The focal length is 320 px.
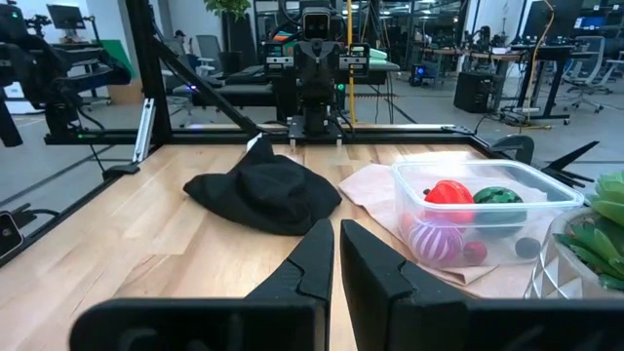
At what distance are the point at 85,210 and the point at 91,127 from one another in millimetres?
2958

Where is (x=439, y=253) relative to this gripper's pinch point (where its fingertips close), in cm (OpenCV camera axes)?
(12.1, 5.8, 21.5)

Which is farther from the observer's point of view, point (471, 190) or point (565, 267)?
point (471, 190)

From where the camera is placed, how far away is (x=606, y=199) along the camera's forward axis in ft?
0.59

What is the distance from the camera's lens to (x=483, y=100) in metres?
3.92

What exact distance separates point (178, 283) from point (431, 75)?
4952 mm

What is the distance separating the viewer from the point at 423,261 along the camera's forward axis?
0.34m

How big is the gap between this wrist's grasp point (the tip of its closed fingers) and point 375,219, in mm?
329

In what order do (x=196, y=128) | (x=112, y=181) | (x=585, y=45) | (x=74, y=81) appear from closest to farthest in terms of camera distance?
(x=112, y=181), (x=74, y=81), (x=196, y=128), (x=585, y=45)

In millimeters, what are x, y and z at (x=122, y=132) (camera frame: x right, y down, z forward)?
(-448, -112, 753)

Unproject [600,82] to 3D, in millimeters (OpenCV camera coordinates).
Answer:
(3805, -1274, 4148)

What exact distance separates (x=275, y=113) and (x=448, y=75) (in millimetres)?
4366

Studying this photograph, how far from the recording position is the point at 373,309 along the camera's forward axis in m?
0.07

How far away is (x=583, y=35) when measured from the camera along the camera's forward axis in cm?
397.7

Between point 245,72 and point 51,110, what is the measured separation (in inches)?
27.56

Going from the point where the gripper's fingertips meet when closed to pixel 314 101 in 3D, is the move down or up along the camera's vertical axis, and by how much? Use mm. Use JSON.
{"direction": "up", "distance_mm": 190}

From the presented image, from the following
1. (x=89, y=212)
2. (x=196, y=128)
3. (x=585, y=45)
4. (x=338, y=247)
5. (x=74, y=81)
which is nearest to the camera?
(x=338, y=247)

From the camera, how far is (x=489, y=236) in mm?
309

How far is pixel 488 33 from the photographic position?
12.600 feet

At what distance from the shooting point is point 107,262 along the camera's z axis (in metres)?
0.34

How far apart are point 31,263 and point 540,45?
14.989 feet

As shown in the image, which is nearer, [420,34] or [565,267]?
[565,267]

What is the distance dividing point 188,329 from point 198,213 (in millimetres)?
434

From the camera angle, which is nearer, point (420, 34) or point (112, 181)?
point (112, 181)

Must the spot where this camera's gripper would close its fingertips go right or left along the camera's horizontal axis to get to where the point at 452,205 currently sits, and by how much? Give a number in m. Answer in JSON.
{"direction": "right", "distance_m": 0.119}

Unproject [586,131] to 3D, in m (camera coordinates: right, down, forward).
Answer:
(2.994, -0.523, 3.420)

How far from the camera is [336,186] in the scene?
1.734 feet
